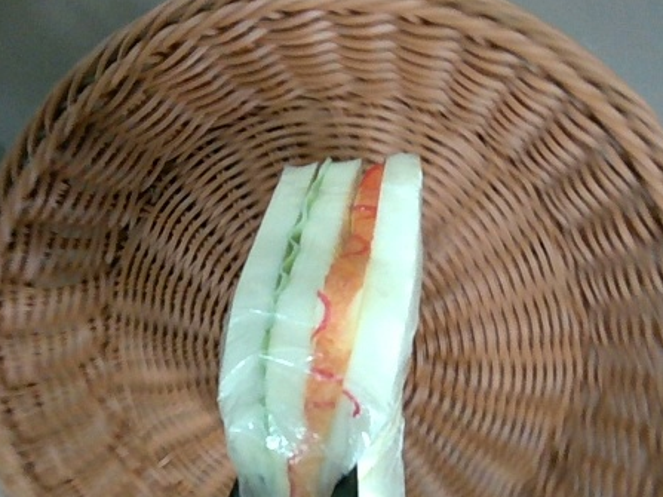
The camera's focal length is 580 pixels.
- the spot at (570, 211) camera depth: 22.9 cm.
- the spot at (76, 92) distance from lens: 21.2 cm.
- depth at the spot at (613, 413): 23.0 cm.
- spatial distance the spot at (613, 413) to the spot at (466, 248): 9.1 cm.
